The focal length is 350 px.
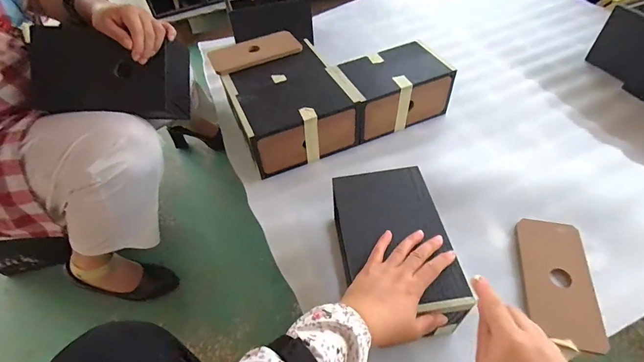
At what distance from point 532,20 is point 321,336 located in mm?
1119

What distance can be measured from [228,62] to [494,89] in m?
0.596

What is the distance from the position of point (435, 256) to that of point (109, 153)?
497 mm

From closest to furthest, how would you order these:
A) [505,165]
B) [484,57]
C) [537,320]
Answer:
1. [537,320]
2. [505,165]
3. [484,57]

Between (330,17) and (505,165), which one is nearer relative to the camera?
(505,165)

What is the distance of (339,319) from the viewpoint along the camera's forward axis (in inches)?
12.74

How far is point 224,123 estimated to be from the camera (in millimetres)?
784

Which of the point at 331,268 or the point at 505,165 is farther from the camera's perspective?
the point at 505,165

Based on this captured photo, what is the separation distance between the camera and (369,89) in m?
0.689

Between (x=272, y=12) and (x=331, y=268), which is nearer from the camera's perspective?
(x=331, y=268)

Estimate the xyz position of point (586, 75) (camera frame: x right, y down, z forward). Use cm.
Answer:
(61.9, -24.7, 81.3)

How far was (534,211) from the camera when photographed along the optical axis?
596 millimetres

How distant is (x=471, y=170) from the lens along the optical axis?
2.187 feet

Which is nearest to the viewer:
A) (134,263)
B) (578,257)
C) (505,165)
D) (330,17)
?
(578,257)

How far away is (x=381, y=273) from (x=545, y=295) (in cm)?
27.4

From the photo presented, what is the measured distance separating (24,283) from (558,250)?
1118mm

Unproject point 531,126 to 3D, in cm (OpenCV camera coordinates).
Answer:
(42.9, -11.2, 71.0)

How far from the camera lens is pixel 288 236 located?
577mm

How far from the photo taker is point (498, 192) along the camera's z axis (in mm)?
629

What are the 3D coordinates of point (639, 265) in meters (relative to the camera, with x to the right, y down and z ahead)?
(0.482, 0.128, 0.527)

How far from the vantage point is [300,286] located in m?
0.532

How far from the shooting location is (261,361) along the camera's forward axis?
285 mm

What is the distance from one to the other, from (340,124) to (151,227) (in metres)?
0.408
